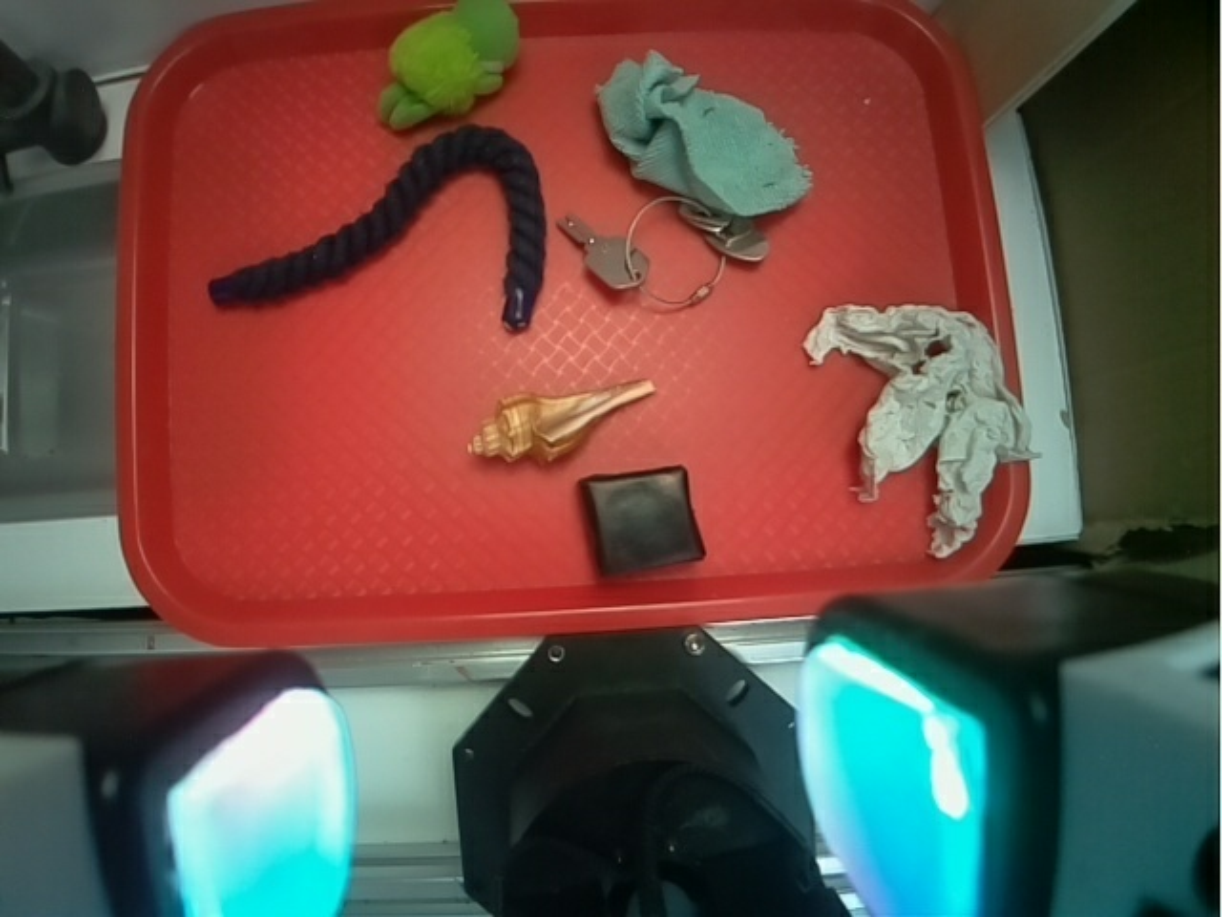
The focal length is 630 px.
Input: What length does the blue cloth have in millimetres? Just the number.
Output: 113
